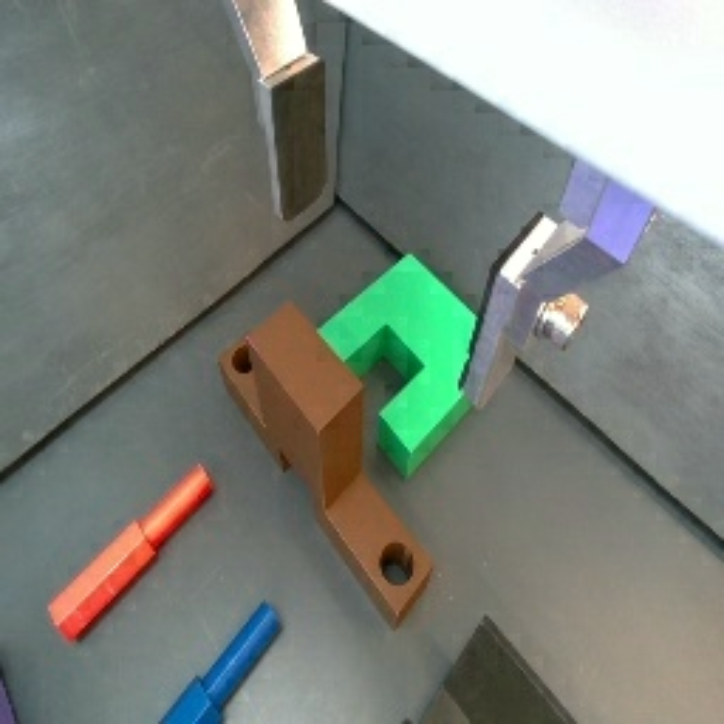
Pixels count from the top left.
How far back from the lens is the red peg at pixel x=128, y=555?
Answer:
Close to 0.263 meters.
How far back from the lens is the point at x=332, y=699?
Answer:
Close to 0.246 meters.
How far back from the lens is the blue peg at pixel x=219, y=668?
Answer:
Close to 0.238 meters.
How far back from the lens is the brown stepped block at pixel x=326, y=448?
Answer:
Close to 0.223 meters.
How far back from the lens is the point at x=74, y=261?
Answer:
Close to 0.316 meters.
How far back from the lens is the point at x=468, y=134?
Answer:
Close to 0.360 meters.
